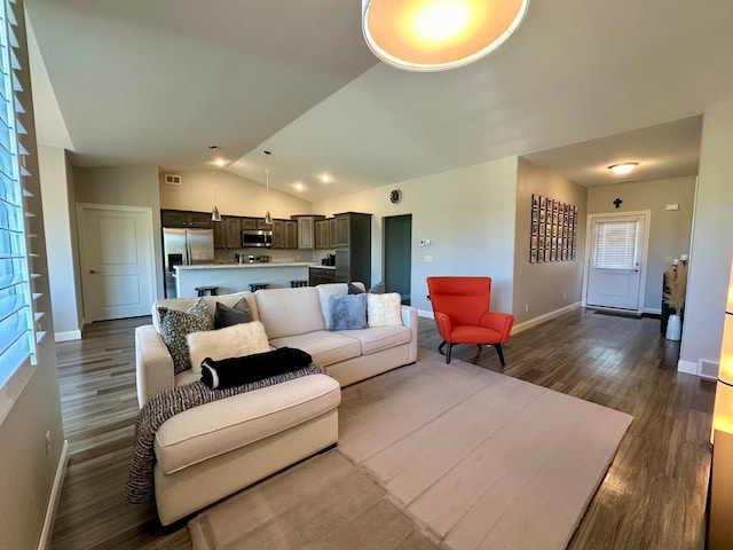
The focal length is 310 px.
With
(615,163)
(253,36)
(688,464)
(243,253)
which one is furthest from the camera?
(243,253)

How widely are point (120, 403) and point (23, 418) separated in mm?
1554

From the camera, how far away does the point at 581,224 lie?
6.37 m

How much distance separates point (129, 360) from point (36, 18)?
3.07 meters

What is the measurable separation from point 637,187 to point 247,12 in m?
7.11

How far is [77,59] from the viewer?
7.52ft

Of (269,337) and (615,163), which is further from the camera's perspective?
(615,163)

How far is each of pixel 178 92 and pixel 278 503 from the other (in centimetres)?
356

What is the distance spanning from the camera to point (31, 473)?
1.25 meters

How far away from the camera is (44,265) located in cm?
171

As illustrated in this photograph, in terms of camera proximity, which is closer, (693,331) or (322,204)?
(693,331)

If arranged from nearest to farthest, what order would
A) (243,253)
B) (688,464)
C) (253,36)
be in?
1. (688,464)
2. (253,36)
3. (243,253)

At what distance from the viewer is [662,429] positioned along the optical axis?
2219 millimetres

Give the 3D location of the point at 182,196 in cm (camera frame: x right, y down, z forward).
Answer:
(-406, -173, 679)

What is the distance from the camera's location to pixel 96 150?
430cm

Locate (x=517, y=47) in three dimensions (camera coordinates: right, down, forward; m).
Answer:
(1.25, -1.89, 2.56)

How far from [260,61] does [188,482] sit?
3098mm

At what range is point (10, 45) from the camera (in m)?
1.22

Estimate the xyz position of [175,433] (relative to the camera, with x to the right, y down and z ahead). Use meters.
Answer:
(-0.85, 0.71, 1.38)

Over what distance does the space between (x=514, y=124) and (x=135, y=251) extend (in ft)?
21.1

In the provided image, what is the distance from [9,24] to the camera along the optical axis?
126 centimetres

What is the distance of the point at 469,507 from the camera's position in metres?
1.55

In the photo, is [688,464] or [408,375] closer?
[688,464]
